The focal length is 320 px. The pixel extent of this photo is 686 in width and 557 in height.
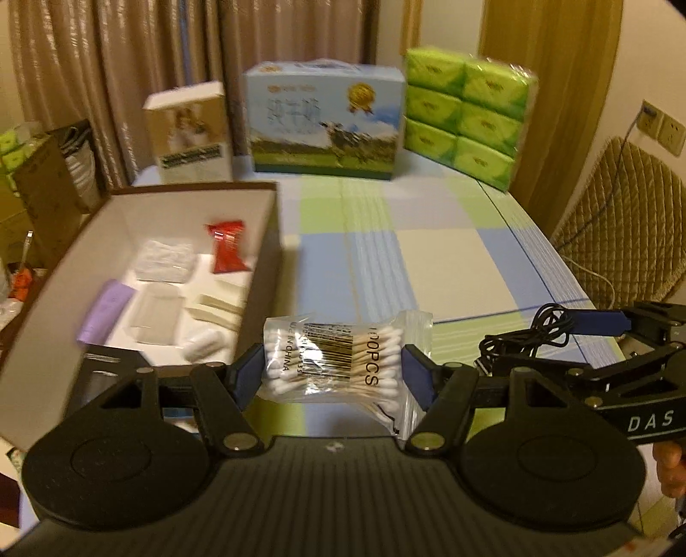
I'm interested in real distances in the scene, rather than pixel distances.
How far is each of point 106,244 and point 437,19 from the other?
92.8cm

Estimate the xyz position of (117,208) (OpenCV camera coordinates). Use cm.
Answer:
(-30.7, -8.7, 36.7)

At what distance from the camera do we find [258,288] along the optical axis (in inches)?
10.95

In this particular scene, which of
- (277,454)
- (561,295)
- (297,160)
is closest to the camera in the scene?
(277,454)

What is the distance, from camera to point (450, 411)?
70 millimetres

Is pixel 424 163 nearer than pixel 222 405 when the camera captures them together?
No

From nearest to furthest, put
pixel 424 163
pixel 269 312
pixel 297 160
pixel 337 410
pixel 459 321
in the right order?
1. pixel 337 410
2. pixel 269 312
3. pixel 459 321
4. pixel 297 160
5. pixel 424 163

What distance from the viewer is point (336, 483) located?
0.048m

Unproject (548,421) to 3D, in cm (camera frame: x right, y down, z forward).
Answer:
(5.0, 3.6, 5.7)

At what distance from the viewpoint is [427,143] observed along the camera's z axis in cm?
65.4

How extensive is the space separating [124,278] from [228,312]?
0.651 ft

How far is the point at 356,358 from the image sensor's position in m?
0.142

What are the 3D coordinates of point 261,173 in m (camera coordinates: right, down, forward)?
(-0.146, -0.192, 0.596)

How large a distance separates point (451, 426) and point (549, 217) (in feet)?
3.726

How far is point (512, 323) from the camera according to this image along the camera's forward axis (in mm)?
369

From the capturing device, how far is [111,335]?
323 mm

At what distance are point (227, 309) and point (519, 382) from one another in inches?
12.27

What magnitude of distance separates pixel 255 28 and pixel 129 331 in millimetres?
1310

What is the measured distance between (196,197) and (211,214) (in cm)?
2.9

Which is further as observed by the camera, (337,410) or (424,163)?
(424,163)

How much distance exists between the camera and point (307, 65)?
0.493 meters

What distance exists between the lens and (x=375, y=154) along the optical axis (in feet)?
1.827

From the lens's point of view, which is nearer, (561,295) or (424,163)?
(561,295)
